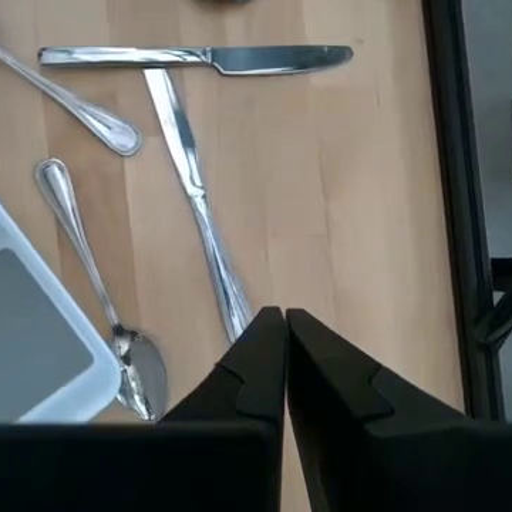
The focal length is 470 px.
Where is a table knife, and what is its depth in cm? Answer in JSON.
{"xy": [171, 114], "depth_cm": 32.0}
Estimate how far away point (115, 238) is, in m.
0.312
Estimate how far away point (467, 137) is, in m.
0.351
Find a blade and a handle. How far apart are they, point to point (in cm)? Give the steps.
Blade: at (243, 59), depth ~ 33.1 cm
Handle: at (111, 128), depth ~ 31.1 cm
Offset across the image ~ 10.5 cm
Depth offset = 33.1 - 31.1 = 2.0 cm
Straight-line distance = sqrt(offset across the image**2 + depth offset**2) = sqrt(10.5**2 + 2.0**2) = 10.7 cm
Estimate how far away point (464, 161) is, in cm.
35.1
